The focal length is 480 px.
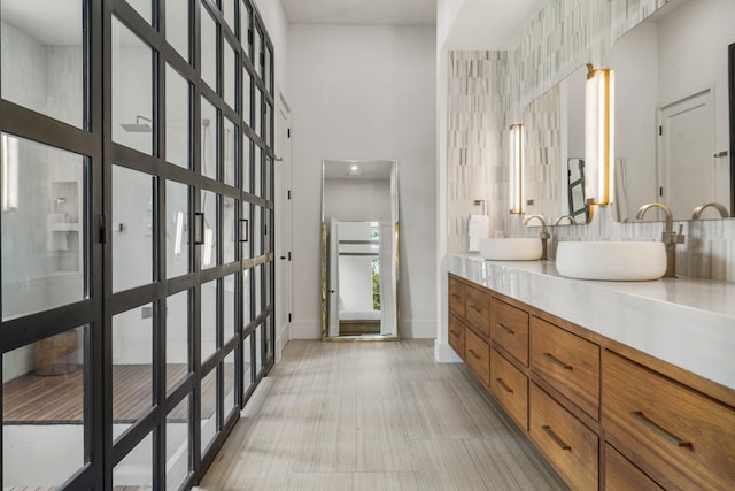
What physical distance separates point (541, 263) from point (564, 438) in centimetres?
113

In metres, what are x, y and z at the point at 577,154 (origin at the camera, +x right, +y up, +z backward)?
(1.12, 0.48, -2.55)

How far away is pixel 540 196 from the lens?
10.0 ft

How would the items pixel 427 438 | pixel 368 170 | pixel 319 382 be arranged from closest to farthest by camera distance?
1. pixel 427 438
2. pixel 319 382
3. pixel 368 170

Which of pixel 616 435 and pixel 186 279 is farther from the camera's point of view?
pixel 186 279

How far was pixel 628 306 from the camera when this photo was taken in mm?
1182

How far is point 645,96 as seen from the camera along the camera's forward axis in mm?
1933

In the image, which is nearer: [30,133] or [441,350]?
[30,133]

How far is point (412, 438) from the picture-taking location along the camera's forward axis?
230 cm

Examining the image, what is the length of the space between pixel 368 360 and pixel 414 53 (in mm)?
2859

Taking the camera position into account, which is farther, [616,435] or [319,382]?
[319,382]

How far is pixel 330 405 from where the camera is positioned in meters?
2.77

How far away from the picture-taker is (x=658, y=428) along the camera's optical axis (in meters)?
1.06

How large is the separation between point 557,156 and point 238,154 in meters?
1.81

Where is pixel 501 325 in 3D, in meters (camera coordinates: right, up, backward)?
(0.64, -0.38, -2.27)

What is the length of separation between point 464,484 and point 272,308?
197 centimetres

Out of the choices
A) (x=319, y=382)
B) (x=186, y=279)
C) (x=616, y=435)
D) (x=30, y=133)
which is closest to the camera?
(x=30, y=133)

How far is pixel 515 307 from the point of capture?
2.07 m

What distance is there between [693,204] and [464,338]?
5.51 ft

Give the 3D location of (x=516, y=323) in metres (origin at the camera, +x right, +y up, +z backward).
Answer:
(0.64, -0.33, -2.05)

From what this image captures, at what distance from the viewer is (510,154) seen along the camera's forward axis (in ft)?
11.6

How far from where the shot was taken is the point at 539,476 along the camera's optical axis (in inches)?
75.6

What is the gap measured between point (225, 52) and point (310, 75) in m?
2.35
